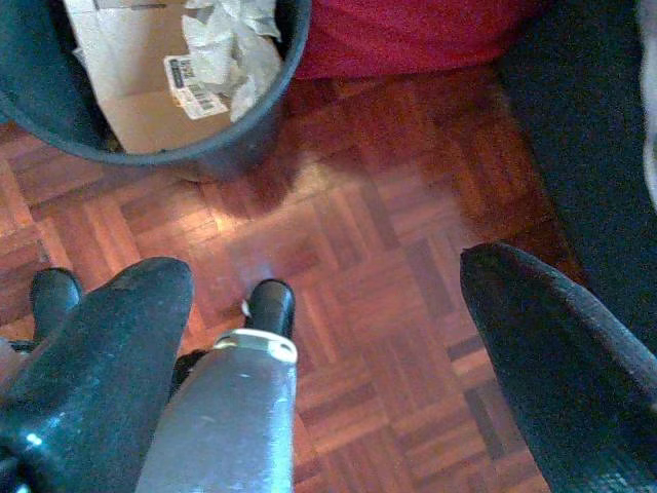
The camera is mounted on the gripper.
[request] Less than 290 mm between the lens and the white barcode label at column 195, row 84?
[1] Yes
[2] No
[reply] [2]
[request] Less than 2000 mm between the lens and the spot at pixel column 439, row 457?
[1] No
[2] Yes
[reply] [2]
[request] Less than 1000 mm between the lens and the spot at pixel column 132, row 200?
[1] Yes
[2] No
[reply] [1]
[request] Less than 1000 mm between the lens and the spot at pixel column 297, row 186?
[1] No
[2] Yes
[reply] [2]
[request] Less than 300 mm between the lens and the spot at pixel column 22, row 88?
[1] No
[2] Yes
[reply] [1]
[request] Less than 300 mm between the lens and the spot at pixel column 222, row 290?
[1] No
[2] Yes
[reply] [1]
